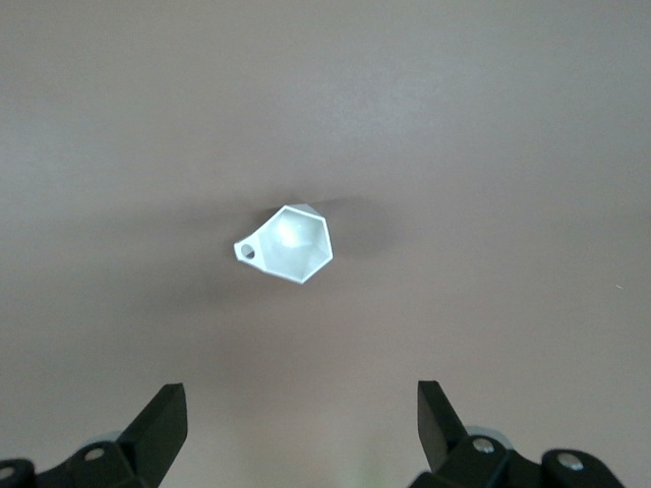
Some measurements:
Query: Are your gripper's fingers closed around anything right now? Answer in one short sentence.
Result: No, your gripper's fingers are open and empty.
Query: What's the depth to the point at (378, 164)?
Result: Approximately 0.499 m
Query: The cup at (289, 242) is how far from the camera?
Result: Approximately 0.506 m
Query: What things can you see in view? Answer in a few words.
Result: A small white hexagonal cup-like object with a holed tab, a plain grey surface, black gripper fingers
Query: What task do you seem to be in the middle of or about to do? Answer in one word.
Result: Grasping
